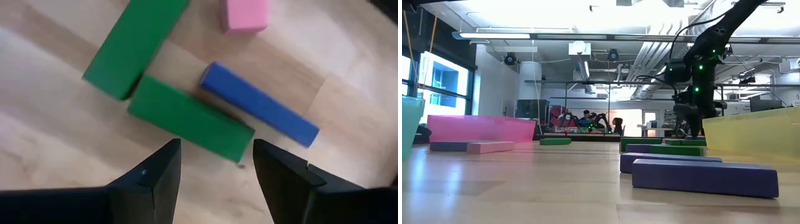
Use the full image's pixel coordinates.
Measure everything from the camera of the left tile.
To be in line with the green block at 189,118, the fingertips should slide 1.9 cm to the left.
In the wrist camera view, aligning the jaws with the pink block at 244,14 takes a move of 1.5 cm to the right and 6.8 cm up.
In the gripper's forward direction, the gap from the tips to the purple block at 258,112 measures 2.1 cm.
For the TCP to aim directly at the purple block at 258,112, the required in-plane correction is 2.3 cm to the right and 1.2 cm up.
